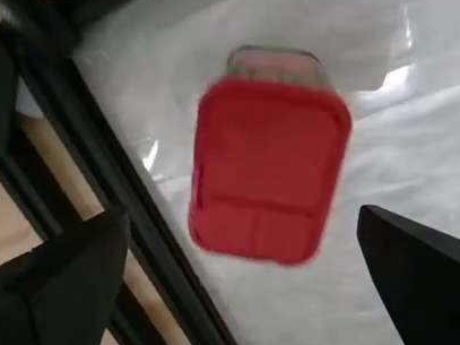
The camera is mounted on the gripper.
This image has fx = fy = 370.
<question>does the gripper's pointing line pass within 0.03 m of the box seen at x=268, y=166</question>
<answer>yep</answer>
